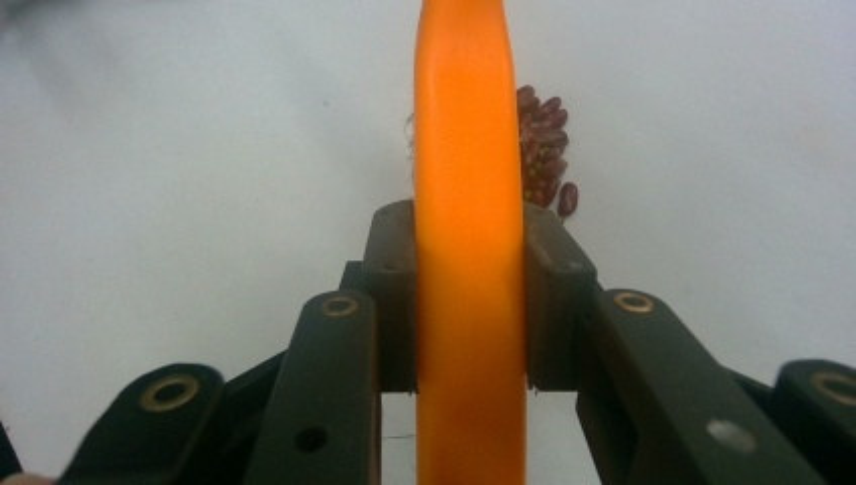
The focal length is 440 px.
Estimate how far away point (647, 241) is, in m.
0.192
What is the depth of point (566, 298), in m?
0.078
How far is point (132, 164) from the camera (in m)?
0.233
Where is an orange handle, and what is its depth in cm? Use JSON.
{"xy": [471, 401], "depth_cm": 8.5}
